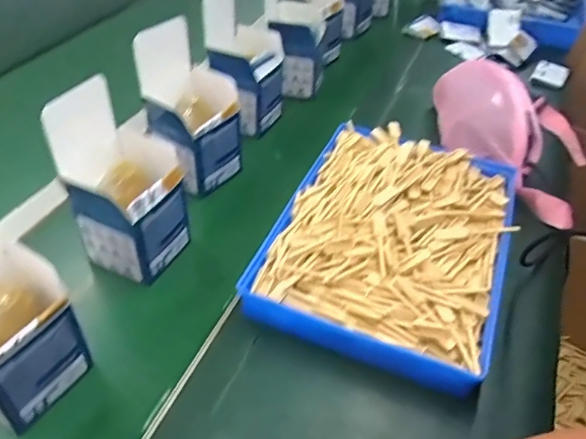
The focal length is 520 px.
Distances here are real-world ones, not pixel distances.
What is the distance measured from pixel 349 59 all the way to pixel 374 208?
29.48 inches

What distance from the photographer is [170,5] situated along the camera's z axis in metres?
1.381

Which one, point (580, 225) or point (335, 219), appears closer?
point (335, 219)

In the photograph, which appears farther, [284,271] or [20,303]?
[284,271]

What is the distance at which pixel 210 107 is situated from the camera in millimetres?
644

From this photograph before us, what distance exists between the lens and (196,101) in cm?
63.2

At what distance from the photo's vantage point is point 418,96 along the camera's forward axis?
875 mm

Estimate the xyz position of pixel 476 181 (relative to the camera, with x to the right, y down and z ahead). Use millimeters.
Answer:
(220, -46, 623)

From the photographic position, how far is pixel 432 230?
566 mm

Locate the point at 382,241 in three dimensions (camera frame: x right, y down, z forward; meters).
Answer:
(0.092, 0.023, 0.536)

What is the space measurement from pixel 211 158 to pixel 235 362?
26.6cm

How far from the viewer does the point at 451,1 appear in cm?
100.3

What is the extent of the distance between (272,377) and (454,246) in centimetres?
24.1

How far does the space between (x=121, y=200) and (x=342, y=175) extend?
24.3 centimetres

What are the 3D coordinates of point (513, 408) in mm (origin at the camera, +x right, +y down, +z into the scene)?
(198, 169, 466)

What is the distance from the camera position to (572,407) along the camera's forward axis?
0.913m

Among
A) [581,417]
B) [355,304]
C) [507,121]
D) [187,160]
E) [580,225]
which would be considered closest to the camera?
[355,304]

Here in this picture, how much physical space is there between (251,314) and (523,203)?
0.366 m

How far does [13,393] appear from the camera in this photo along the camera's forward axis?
15.44 inches

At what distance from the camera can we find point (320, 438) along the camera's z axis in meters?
0.434

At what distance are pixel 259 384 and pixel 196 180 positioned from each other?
0.277 m

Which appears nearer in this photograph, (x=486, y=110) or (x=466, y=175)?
(x=466, y=175)

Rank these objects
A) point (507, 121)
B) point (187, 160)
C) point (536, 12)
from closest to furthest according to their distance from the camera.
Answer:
point (187, 160), point (507, 121), point (536, 12)
